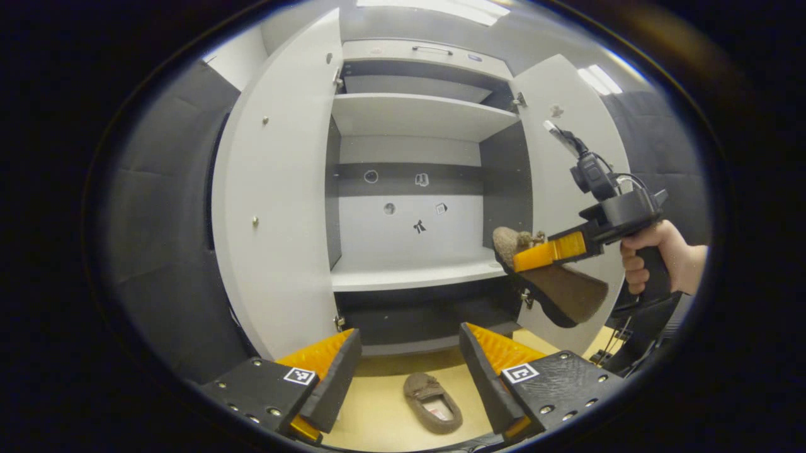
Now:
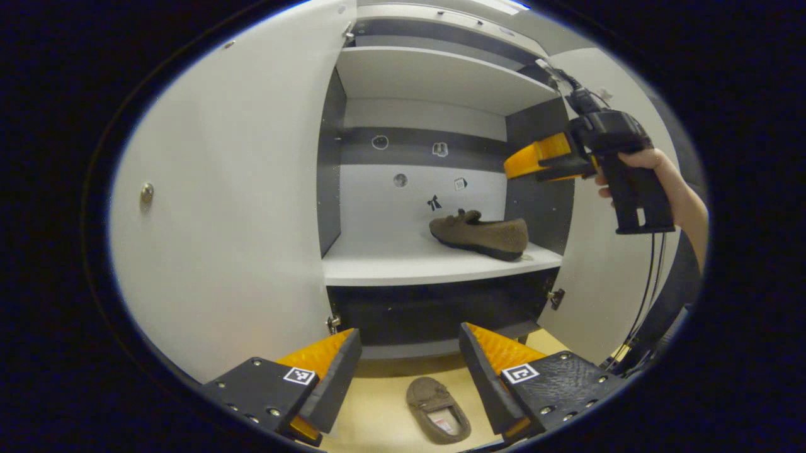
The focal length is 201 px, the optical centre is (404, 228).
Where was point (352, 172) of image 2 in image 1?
[349, 203]
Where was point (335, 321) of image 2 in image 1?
[340, 320]
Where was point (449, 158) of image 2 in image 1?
[430, 186]
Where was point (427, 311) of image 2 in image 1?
[419, 317]
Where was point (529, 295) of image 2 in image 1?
[506, 297]
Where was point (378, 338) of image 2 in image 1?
[378, 338]
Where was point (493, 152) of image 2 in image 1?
[468, 178]
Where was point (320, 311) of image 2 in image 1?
[329, 313]
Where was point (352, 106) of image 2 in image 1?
[346, 144]
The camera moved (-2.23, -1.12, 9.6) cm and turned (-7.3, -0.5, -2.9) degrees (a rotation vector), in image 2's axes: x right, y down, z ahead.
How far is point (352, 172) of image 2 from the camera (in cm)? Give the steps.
In image 1: (349, 203)
Lens distortion: too large to triangulate
Depth ≈ 45.0 cm
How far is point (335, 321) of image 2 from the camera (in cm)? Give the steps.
In image 1: (340, 320)
Lens distortion: too large to triangulate
Depth ≈ 27.9 cm
